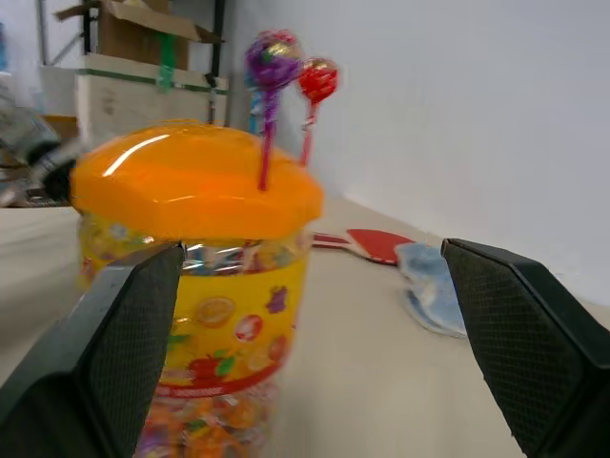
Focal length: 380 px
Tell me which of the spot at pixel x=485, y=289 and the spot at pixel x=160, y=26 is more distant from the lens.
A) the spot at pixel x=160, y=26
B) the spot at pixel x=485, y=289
A)
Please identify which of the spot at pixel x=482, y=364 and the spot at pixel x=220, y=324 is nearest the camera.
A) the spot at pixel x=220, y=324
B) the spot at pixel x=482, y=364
B)
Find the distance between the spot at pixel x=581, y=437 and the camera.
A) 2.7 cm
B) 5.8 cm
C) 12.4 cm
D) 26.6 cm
B)
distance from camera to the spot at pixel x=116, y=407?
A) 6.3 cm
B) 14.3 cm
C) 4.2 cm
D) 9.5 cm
A)
